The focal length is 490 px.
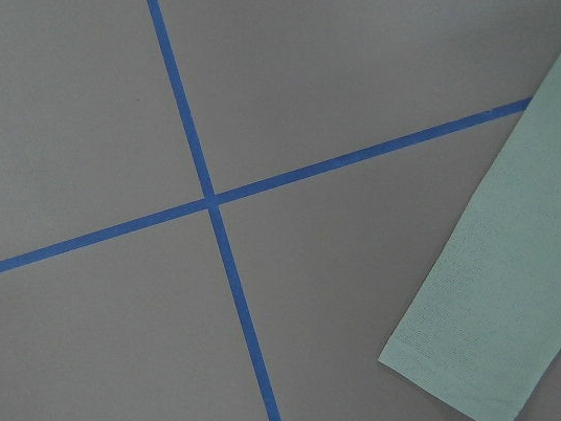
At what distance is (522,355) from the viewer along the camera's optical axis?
16.21 inches

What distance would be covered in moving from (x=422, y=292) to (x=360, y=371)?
8.7cm

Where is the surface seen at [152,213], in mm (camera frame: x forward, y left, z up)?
(444, 117, -2)

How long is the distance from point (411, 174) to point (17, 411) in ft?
1.337

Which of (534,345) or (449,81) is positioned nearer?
(534,345)

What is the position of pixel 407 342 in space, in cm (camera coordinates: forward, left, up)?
(41.7, -11.0, -11.4)

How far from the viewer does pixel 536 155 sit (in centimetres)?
43.7

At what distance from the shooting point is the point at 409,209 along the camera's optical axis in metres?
0.435

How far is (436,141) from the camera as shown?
443mm

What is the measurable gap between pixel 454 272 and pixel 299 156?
0.171 meters

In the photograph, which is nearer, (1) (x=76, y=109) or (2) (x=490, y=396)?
(2) (x=490, y=396)

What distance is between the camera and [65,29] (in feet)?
1.554

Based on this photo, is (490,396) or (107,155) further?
(107,155)

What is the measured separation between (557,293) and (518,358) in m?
0.066

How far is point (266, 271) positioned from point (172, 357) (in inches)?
4.38

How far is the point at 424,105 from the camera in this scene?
449 mm

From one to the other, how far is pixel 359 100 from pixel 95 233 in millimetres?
271

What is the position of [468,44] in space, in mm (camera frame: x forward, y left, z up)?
(456, -175, 154)

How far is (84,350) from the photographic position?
0.429 m

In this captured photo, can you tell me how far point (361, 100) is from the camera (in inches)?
17.79

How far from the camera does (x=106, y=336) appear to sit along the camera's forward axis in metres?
0.430
